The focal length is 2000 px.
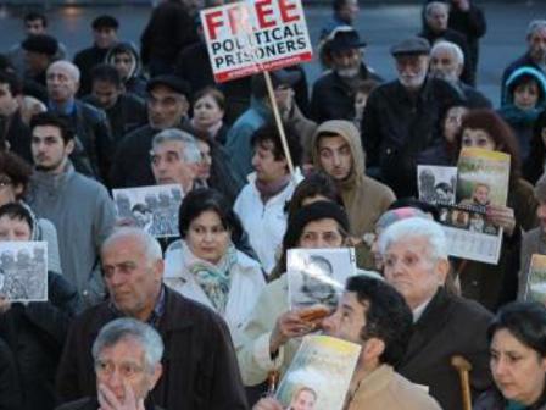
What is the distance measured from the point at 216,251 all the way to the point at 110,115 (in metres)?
6.76

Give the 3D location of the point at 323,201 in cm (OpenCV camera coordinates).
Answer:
(25, -2, 1006)

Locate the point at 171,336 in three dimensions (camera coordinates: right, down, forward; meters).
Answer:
(-0.46, 0.59, 9.02)

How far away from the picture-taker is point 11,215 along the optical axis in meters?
11.0

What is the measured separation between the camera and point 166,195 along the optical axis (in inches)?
488

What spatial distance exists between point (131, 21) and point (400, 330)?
24.8 metres

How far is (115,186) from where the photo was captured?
14.6 metres

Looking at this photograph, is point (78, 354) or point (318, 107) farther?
point (318, 107)

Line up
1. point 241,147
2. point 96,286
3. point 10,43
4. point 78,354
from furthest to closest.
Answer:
point 10,43 → point 241,147 → point 96,286 → point 78,354

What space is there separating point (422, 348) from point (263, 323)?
1090mm

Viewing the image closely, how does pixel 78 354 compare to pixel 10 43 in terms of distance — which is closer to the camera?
pixel 78 354

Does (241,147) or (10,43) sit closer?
(241,147)

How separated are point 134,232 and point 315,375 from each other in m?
1.97

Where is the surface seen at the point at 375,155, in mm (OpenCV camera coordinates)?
(808, -387, 15709)

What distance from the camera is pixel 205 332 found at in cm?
903

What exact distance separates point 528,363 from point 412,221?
1.45 metres

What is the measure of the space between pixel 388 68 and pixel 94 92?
1009 cm

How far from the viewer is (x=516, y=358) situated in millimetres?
7628

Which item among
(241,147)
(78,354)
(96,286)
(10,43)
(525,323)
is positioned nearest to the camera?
(525,323)

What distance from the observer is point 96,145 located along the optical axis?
16006 mm

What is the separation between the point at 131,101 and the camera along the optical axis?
17.1 metres

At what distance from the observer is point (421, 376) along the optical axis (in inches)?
338

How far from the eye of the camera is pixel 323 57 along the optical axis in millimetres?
18698
